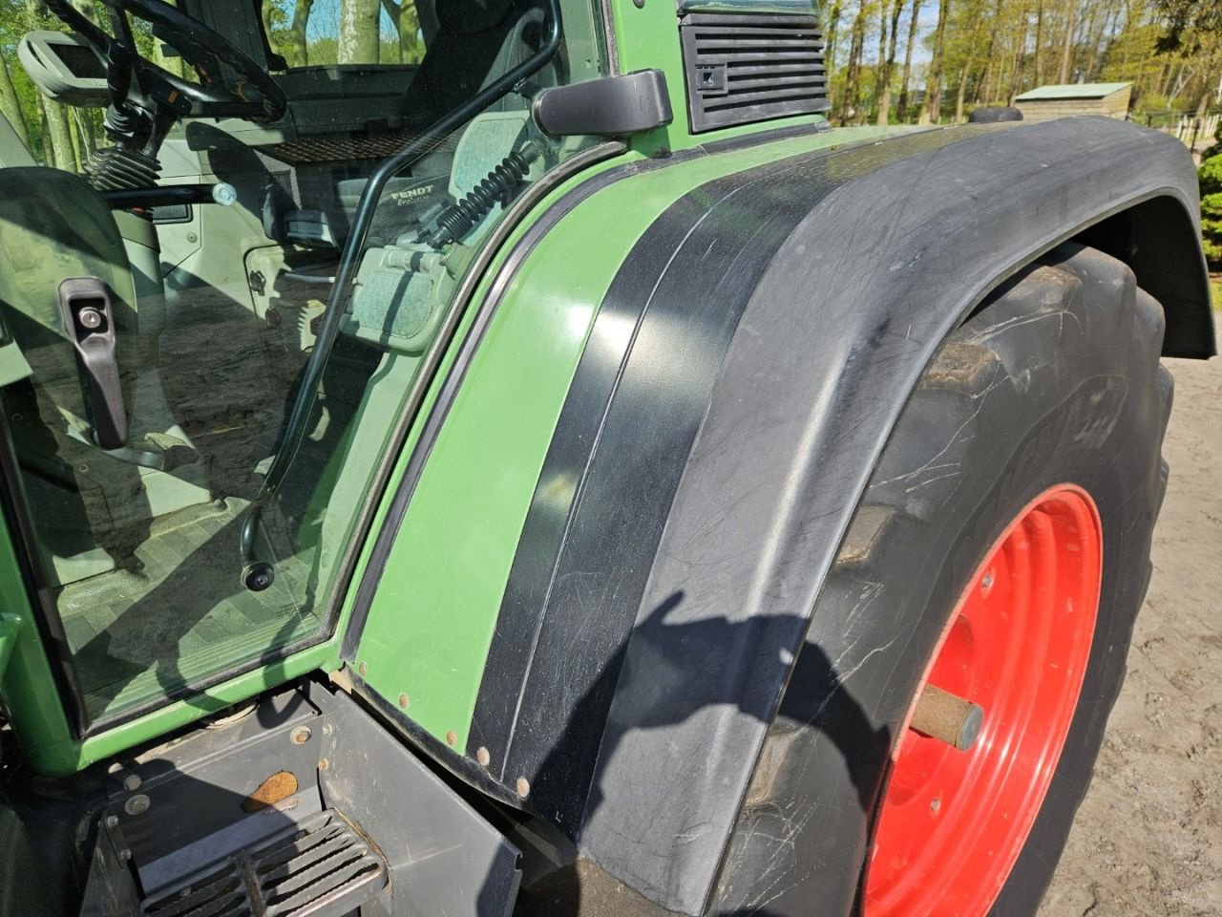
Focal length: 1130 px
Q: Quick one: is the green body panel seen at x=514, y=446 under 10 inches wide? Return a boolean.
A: True
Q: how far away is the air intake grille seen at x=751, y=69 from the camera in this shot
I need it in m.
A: 2.094 meters.
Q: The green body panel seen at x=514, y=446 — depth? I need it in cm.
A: 160.9 centimeters.
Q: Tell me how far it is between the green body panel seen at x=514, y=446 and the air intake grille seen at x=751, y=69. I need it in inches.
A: 37.1 inches.
